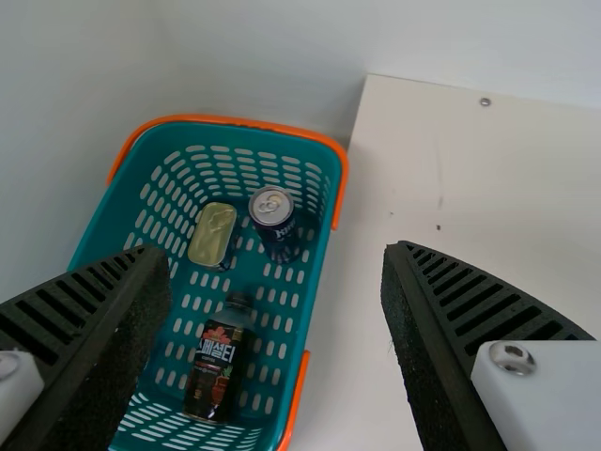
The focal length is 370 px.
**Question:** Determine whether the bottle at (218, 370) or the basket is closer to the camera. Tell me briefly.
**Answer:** The bottle, by the look of it.

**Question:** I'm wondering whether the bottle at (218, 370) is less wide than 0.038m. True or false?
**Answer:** False

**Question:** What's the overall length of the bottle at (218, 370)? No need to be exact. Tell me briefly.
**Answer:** Roughly 0.16m at its longest.

